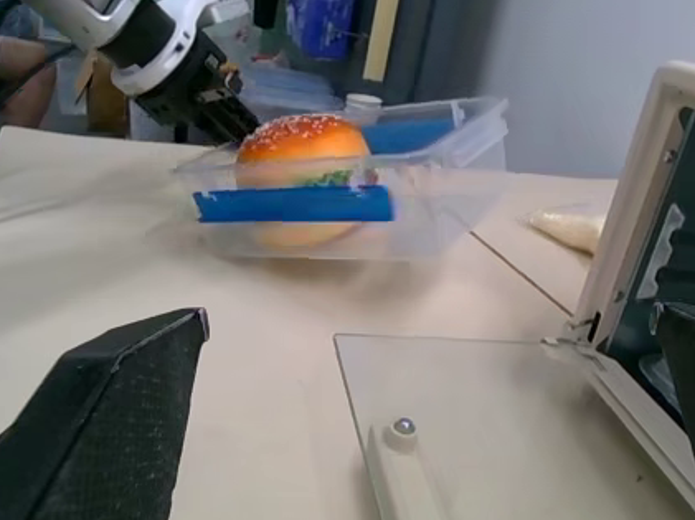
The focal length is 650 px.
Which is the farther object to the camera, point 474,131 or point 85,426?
point 474,131

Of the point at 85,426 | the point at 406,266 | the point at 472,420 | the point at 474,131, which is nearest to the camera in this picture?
the point at 85,426

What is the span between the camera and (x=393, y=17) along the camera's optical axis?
114.6 cm

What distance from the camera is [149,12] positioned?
1.338 ft

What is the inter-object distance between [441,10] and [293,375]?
0.922 meters

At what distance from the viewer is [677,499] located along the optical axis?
29.0cm

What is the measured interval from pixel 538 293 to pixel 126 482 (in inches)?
17.46

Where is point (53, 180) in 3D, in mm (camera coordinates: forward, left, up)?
(531, 229, 62)

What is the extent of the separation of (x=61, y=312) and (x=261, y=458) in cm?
15.4

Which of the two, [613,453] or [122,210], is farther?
[122,210]

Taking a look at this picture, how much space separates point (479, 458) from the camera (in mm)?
301

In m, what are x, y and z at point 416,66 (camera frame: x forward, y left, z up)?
(1.138, -0.122, 0.338)

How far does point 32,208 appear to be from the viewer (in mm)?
479

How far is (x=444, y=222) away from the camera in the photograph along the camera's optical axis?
390 millimetres

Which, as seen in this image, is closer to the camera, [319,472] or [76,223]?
[319,472]

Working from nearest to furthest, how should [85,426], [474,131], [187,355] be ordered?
[85,426] → [187,355] → [474,131]

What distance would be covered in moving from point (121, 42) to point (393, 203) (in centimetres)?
19.1

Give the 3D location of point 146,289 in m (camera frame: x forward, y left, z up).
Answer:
(0.404, 0.120, -0.018)

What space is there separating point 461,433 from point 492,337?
0.352ft

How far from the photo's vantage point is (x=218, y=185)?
41.0 cm

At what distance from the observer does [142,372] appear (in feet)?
0.266

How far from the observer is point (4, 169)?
0.532 metres

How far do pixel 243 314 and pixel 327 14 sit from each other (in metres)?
1.004
